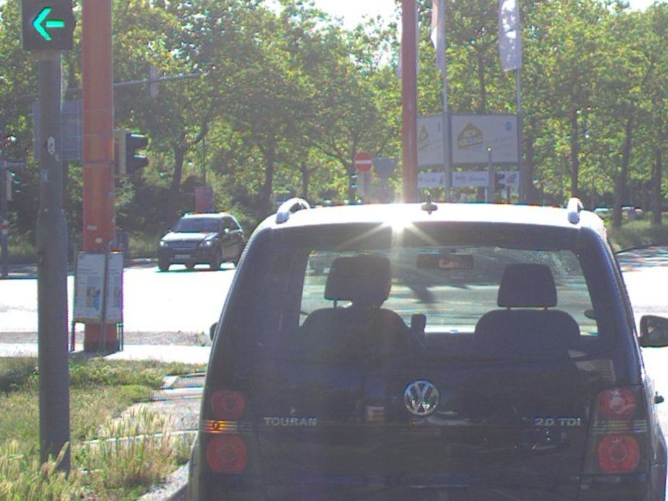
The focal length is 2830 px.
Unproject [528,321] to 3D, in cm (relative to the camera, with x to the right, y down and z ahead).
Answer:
(65, 24, 945)

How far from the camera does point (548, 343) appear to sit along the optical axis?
9.40m

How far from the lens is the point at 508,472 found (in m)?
9.43

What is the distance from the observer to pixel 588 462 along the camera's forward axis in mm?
9368

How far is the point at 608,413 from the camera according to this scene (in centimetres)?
937

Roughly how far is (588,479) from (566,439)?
0.62 feet

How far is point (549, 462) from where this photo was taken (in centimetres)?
939

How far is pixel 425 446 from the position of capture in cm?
943

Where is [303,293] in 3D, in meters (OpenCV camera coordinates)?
(-0.12, 0.17, 11.39)

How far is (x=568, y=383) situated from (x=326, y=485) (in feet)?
2.88

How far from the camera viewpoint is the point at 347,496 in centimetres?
947

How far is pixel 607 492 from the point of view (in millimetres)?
9388

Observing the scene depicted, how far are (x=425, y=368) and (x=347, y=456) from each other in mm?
388

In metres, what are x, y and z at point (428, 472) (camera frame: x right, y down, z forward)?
(0.32, 0.73, 9.41)

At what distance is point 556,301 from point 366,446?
6.63 ft

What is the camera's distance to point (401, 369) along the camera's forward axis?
1113 centimetres
